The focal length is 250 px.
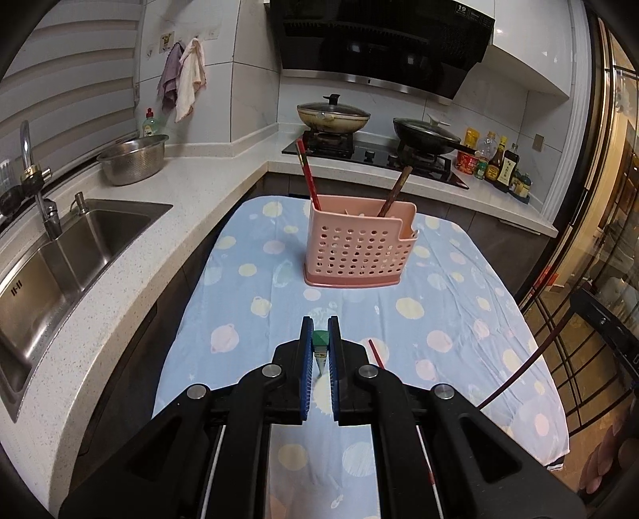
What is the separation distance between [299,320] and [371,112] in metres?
1.19

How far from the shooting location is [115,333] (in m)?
0.23

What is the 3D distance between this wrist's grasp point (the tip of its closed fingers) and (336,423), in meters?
0.20

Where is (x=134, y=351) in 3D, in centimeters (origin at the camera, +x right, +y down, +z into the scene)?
(-27.4, 13.6, 26.6)

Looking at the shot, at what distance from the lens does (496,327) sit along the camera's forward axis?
385 millimetres

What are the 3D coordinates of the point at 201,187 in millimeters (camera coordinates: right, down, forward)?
(-308, -186, 567)

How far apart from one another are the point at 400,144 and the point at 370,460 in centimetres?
120.7

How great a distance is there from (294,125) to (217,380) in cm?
129.8

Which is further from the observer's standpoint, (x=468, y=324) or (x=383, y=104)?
(x=383, y=104)

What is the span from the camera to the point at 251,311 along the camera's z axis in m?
0.36

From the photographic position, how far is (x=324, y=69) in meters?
0.94

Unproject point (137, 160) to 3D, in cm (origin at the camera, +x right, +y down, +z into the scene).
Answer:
(-55.6, -29.9, 54.9)

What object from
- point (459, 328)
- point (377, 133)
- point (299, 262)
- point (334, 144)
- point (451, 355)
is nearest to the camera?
point (451, 355)

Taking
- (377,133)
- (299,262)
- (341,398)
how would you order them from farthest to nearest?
(377,133)
(299,262)
(341,398)

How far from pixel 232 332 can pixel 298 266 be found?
183 millimetres

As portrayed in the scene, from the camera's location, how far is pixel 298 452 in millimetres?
214

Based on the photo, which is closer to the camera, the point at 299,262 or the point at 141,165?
the point at 299,262

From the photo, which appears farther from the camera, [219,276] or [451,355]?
[219,276]

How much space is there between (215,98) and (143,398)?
0.86 meters

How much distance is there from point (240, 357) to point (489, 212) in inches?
36.95

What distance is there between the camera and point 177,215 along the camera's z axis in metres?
0.45

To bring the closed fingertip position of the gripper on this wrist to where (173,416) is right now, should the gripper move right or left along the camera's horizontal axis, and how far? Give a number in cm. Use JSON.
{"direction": "left", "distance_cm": 4.1}

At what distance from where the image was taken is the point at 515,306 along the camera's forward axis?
1.433ft

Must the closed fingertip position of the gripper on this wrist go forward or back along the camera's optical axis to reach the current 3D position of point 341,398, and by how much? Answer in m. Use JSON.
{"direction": "back", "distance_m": 0.064}

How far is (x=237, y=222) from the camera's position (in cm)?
55.0

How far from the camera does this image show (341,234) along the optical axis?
36.3cm

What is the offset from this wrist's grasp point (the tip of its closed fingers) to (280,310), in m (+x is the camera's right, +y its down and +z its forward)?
(-0.061, 0.045, 0.242)
